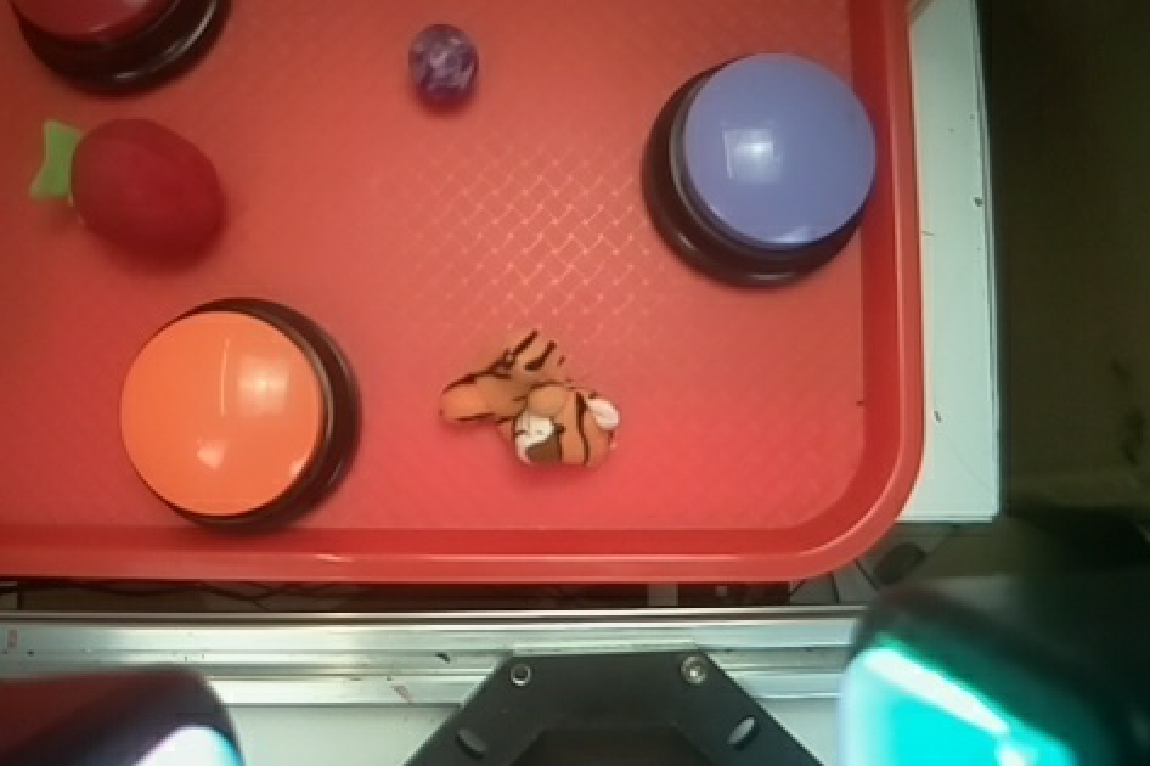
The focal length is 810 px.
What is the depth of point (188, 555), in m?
0.29
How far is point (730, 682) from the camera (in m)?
0.27
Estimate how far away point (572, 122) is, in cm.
31.2
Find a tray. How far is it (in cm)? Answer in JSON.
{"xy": [891, 271], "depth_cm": 30.0}
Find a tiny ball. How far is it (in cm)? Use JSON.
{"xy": [443, 64], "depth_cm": 28.7}
